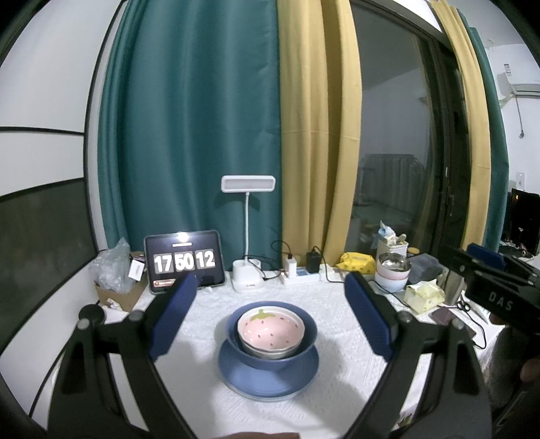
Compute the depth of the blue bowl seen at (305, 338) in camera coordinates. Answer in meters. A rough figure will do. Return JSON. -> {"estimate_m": 0.32}
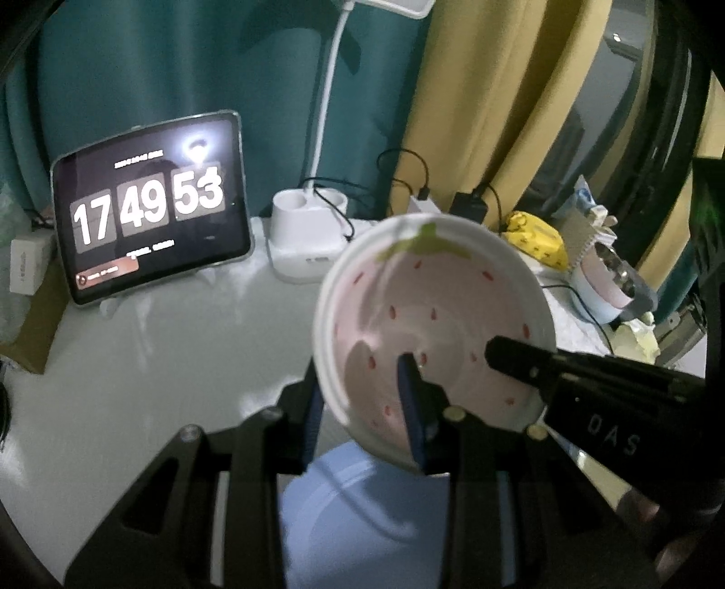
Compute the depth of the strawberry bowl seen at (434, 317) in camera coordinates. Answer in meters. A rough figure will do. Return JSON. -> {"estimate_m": 0.16}
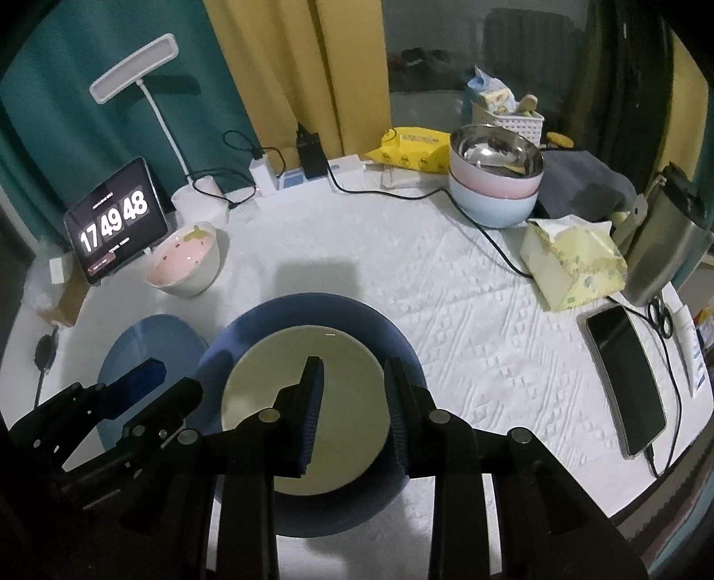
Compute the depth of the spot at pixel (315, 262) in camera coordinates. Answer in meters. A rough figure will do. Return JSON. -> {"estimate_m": 0.33}
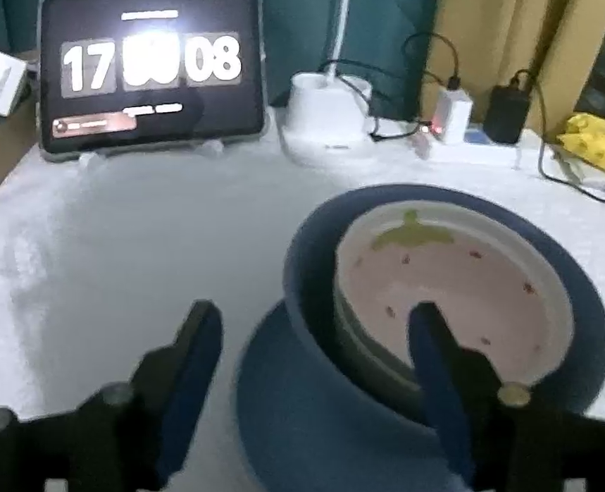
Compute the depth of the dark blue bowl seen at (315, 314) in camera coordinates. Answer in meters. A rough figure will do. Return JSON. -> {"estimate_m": 0.18}
